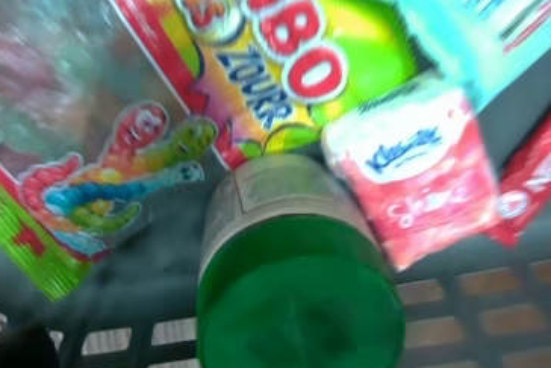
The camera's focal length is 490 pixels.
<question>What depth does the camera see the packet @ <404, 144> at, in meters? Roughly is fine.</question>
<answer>Somewhere near 0.20 m.</answer>
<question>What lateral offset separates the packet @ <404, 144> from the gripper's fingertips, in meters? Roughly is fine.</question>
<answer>For the packet @ <404, 144>: 0.04 m to the right.</answer>
